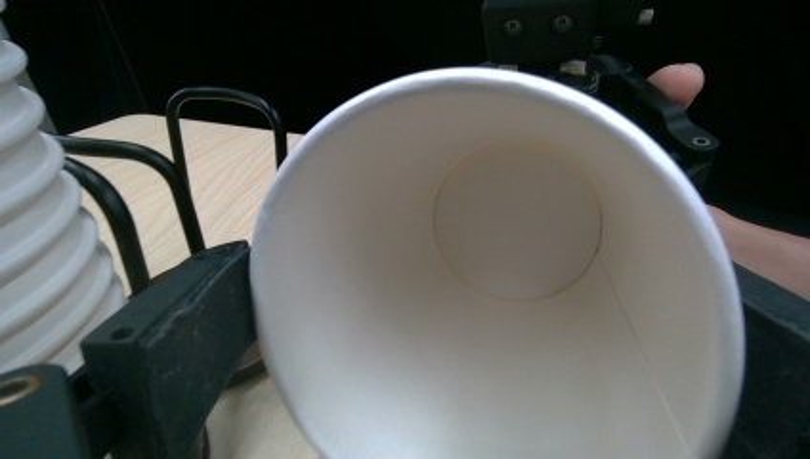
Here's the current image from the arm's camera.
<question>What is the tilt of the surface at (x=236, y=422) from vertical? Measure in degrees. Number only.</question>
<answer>90</answer>
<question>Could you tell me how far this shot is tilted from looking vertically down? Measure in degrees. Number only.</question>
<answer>58</answer>
